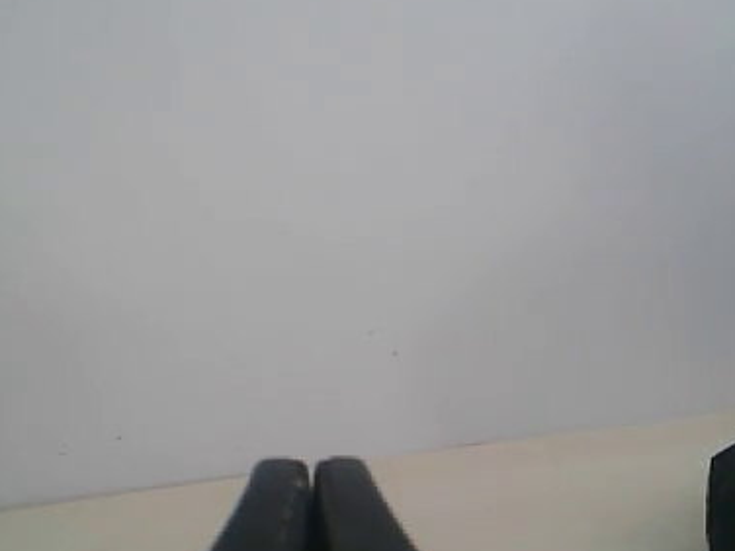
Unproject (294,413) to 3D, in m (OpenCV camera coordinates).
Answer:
(-0.054, 0.102, 0.708)

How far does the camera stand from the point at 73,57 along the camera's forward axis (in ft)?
2.007

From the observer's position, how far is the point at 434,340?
2.320ft

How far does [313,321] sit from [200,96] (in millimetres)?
178

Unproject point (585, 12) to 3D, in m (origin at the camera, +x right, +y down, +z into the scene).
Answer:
(0.143, -0.174, 0.648)

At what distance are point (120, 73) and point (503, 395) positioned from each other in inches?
14.15

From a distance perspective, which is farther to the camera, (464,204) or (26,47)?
(464,204)

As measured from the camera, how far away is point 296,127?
64.7 centimetres

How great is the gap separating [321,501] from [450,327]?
0.606m

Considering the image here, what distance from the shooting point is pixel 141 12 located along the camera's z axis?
60.9cm

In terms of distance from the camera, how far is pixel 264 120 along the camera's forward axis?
64.2 centimetres

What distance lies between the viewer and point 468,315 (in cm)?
70.4

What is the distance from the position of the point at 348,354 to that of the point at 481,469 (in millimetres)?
123

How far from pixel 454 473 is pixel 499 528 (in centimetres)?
7.8

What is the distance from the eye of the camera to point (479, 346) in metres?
0.713

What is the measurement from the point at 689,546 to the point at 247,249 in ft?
1.092

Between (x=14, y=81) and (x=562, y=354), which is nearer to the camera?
(x=14, y=81)

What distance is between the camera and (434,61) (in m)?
0.645

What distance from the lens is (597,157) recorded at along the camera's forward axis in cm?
68.1

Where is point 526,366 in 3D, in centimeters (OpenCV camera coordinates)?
(11.7, 6.7, 72.3)

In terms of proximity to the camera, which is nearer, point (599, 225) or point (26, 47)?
point (26, 47)
